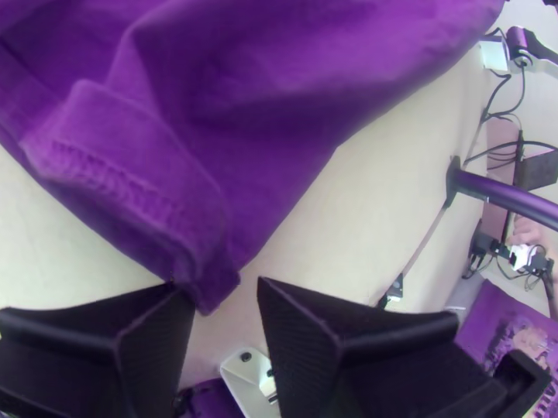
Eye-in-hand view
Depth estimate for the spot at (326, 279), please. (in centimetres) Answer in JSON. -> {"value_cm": 18}
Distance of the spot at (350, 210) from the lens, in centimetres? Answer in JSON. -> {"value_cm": 18}
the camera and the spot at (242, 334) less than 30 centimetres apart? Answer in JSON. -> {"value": true}
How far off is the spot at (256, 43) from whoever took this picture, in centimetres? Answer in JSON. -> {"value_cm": 11}
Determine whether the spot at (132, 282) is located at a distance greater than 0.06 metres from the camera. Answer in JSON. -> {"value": true}
